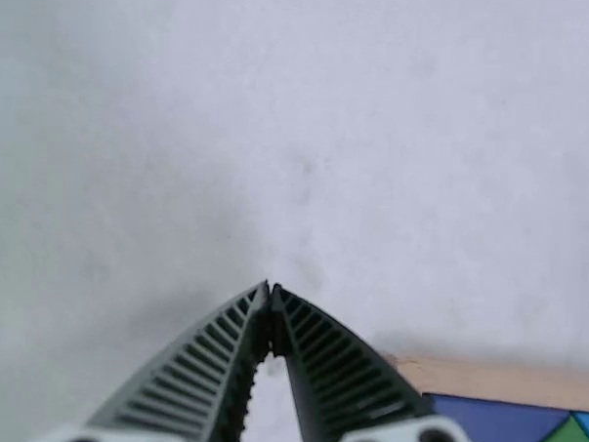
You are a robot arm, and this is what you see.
> How far back from the lens is the surface at (357, 117)?
That's 13.8cm.
> Less than 8cm from the camera: is that where the surface at (202, 175) is?
Nope.
> Looking at this photo, what's the depth of the surface at (579, 143)?
Maybe 14.9cm.
> Tell me the distance from the viewpoint to the surface at (445, 113).
Around 14.2cm.
> Not the pixel distance, the real one: how far is the surface at (357, 117) from the surface at (579, 213)?
roughly 8.1cm
> what is distance between the surface at (445, 113) and the surface at (359, 108)
I get 2.8cm.
